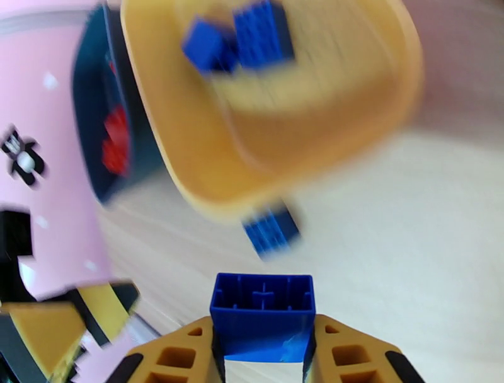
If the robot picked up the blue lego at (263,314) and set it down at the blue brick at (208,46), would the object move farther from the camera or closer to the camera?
farther

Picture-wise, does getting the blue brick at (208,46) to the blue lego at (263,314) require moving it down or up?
down

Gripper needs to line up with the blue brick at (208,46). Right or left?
left

